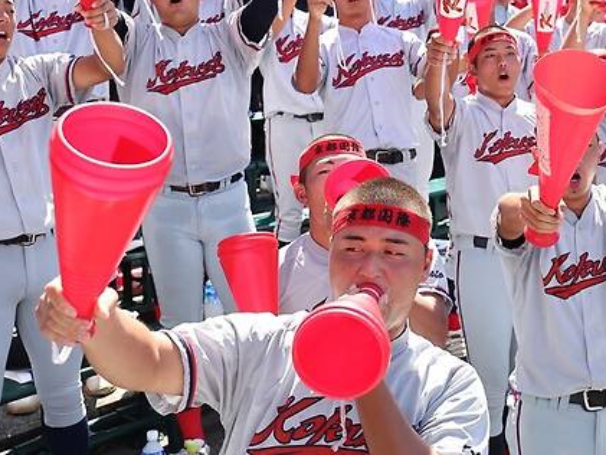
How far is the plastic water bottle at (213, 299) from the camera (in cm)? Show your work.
Edge pixels: (206, 280), (218, 315)
Physical size ≈ 18.0 cm
Apparent size = √((218 - 206)² + (315 - 280)²) = 37 px
Focal length ≈ 960 px
Distance from the camera = focal length · physical size / apparent size = 960 · 18.0 / 37 = 467.0 cm
